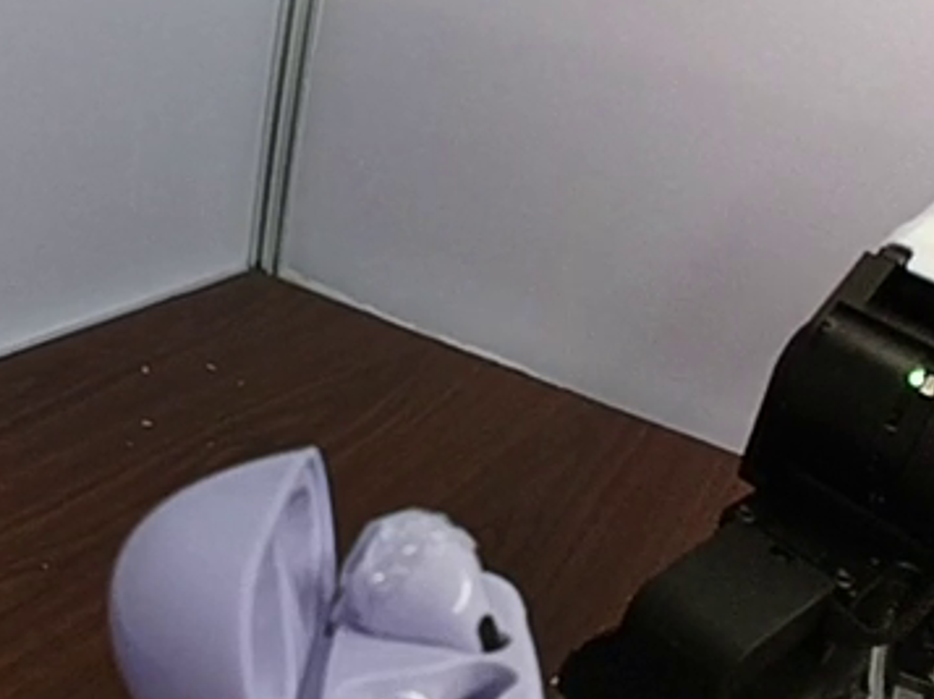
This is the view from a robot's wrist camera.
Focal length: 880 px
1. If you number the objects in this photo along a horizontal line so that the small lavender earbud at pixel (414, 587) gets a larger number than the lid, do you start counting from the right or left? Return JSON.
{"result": "left"}
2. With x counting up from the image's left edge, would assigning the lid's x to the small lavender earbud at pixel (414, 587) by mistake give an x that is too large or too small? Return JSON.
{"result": "too small"}
